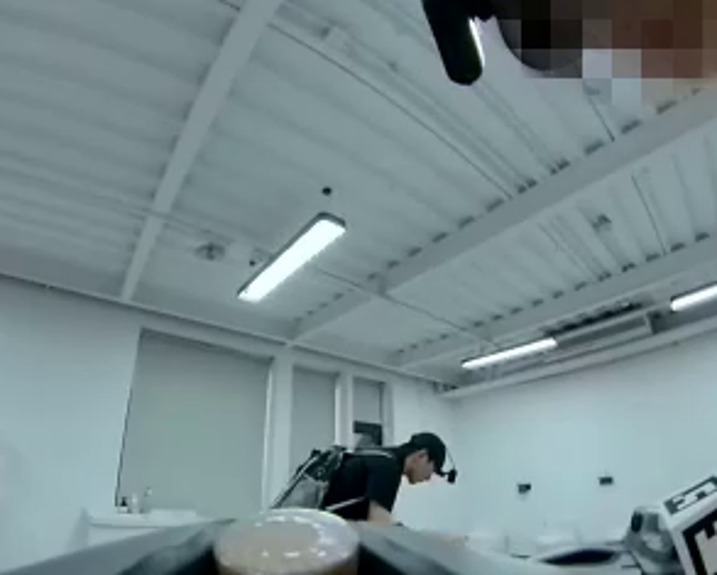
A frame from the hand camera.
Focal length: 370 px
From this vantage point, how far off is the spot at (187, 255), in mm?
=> That's 2714 mm.
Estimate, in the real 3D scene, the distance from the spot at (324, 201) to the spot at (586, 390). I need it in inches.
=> roughly 162.6 in
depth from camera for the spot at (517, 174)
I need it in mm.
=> Roughly 2195 mm.
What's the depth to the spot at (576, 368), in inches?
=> Estimated at 179.3 in.
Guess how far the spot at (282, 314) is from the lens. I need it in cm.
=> 377.5 cm.
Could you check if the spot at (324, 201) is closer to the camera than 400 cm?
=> yes
